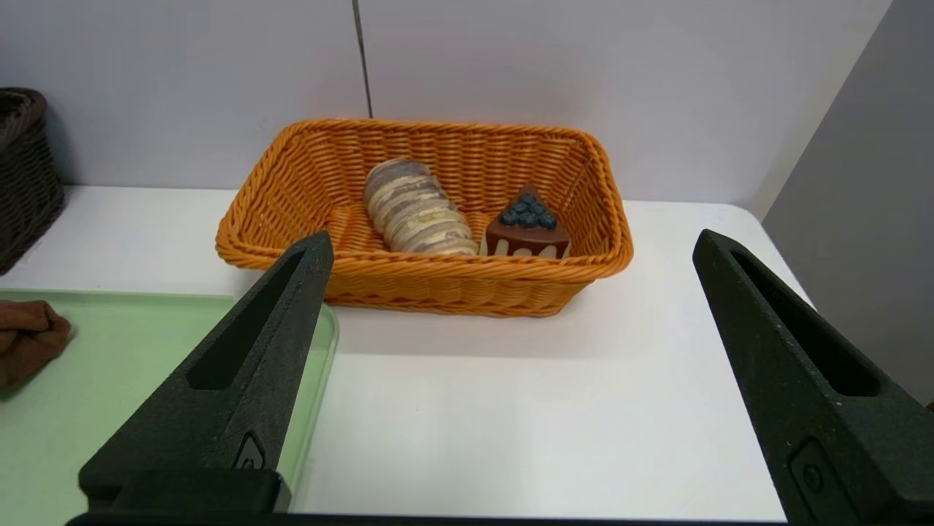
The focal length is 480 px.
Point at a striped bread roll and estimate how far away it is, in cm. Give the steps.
Location: (416, 208)
Edge pixels: (384, 240), (447, 194)
Size in pixels = sqrt((447 - 384)^2 + (240 - 194)^2) = 78 px
Actual size ≈ 6.9 cm
Depth = focal length * actual size / size in pixels = 480 * 6.9 / 78 = 42.5 cm
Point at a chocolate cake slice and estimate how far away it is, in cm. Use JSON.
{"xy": [527, 230], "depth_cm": 38.4}
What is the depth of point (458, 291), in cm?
36.0
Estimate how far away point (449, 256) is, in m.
0.318
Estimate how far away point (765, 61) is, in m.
0.420
